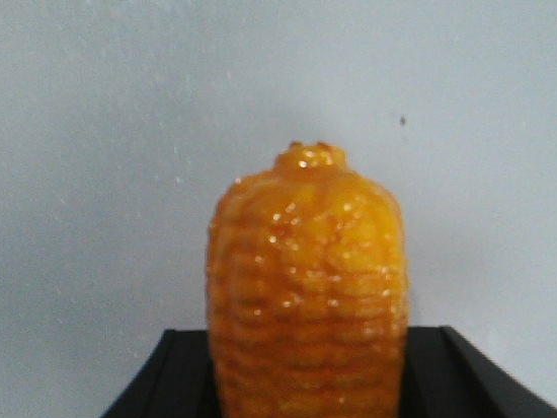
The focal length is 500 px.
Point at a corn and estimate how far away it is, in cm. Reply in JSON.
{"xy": [307, 268], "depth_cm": 8.7}
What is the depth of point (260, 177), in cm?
9.9
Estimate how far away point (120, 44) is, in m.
0.146
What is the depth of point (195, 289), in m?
0.150
